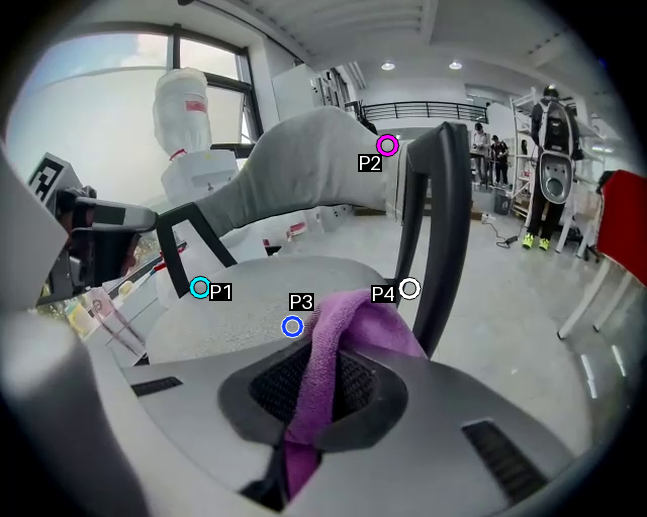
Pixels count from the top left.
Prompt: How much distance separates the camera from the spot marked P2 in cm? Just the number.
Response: 19.5

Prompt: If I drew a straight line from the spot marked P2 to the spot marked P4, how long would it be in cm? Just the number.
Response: 79.4

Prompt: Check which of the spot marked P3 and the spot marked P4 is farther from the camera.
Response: spot marked P4

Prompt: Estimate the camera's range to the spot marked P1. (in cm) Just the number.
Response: 31.7

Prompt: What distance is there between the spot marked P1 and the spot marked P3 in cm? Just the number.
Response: 29.0

